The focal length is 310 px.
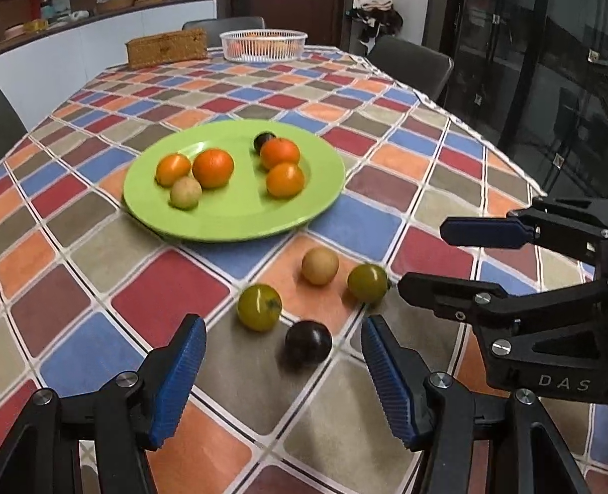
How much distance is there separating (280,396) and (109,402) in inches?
4.47

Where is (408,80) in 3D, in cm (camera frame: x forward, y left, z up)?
(66.5, -27.0, 41.5)

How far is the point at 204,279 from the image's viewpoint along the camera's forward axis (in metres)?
0.213

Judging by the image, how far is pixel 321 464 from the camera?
0.133 m

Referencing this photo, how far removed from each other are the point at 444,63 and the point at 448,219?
2.002 feet

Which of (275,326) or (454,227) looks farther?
(275,326)

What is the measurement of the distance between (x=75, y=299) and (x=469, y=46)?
2019mm

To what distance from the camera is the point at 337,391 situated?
16.4 centimetres

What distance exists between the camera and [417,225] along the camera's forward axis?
0.275 metres

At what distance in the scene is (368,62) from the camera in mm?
816

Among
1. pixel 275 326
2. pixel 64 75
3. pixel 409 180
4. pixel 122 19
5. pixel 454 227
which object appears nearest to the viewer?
pixel 454 227

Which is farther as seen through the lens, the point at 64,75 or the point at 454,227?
the point at 64,75

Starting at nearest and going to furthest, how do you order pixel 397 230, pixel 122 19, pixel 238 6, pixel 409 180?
pixel 397 230, pixel 409 180, pixel 122 19, pixel 238 6

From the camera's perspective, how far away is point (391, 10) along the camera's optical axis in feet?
5.351

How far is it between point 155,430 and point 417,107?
2.092 ft

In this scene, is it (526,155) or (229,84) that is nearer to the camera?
(229,84)

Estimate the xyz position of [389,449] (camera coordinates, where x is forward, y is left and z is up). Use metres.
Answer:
(0.139, -0.049, -0.111)

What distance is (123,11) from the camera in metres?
1.207

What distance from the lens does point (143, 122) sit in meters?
0.411

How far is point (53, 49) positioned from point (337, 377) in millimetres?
1841

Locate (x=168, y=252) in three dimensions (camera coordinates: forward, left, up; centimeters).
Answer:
(22.8, 10.6, -0.4)

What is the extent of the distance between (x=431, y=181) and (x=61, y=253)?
395 mm

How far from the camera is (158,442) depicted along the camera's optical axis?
59 millimetres
